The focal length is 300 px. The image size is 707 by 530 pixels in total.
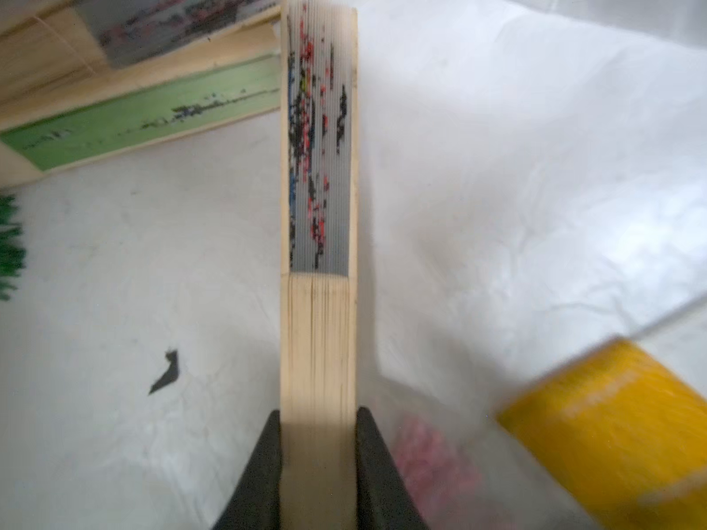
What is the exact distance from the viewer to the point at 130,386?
10.4 centimetres

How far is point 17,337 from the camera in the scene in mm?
104

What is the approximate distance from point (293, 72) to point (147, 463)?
0.133m

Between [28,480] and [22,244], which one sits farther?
[22,244]

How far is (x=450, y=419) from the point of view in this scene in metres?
0.115

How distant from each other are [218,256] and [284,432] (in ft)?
0.242

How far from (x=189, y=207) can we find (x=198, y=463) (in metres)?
0.096

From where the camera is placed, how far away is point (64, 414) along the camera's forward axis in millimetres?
99

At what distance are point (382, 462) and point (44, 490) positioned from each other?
0.120 metres

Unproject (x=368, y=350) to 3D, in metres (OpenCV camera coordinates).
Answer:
(0.005, 0.031, 0.119)

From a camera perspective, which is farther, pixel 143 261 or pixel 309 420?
pixel 143 261

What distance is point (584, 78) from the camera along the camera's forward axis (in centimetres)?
14.1

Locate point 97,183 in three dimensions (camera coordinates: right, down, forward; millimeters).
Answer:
(-120, -36, 127)

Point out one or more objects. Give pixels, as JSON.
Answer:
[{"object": "fan", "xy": [317, 183]}]

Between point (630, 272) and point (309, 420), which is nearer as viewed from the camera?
point (309, 420)

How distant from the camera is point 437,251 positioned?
0.410 feet

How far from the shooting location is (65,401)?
0.327ft

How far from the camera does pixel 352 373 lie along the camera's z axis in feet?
0.270
